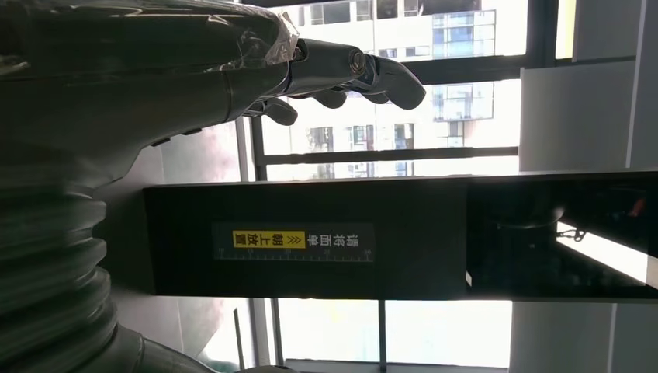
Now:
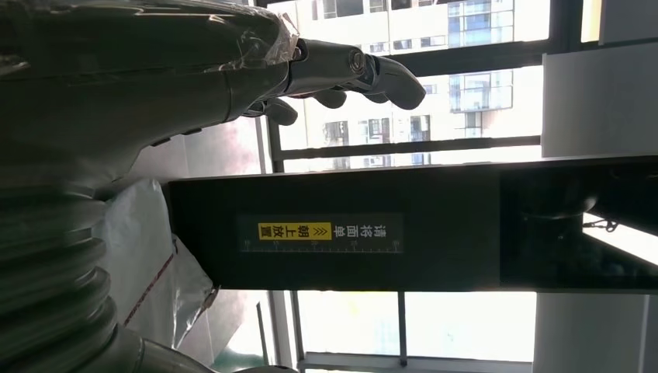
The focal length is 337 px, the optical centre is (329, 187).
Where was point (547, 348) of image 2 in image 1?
[522, 355]
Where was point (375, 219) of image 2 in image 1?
[348, 228]
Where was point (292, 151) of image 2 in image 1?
[276, 156]
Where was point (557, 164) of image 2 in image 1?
[527, 178]
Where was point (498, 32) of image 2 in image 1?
[480, 44]
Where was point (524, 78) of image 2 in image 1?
[504, 90]
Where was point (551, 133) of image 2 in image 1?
[527, 145]
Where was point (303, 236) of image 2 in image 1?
[277, 244]
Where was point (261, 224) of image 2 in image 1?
[235, 231]
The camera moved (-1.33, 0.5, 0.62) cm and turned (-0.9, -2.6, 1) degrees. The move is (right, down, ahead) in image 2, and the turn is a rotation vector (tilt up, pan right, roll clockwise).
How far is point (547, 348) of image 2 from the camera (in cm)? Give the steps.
In image 1: (522, 355)
Lens distortion: small
Corrected for the turn = (522, 355) rotated by (0.9, 2.6, -1) degrees = (544, 349)
Parallax in x = 544 - 547 = -3 px, too small to triangulate
Depth: about 242.6 cm
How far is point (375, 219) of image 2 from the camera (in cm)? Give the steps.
In image 1: (348, 228)
Lens distortion: small
Corrected for the turn = (348, 228) rotated by (0.9, 2.6, -1) degrees = (364, 222)
Parallax in x = 364 - 375 = -11 px
Pixels from centre = 364 - 329 = 35 px
Depth = (focal length * move right - pixels from centre * move ahead) / parallax = (337 * (-1.33) - 35 * 0.62) / (-11) = (-448.21 - 21.7) / (-11) = -469.91 / (-11) = 42.7 cm
